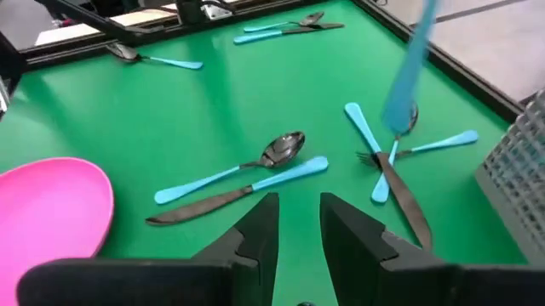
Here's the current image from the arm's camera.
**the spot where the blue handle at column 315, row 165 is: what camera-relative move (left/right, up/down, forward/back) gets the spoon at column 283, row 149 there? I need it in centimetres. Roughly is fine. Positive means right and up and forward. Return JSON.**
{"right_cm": 4, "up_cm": -2, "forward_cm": 0}

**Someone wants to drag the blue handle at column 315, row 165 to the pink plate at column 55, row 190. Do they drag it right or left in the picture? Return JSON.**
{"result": "left"}

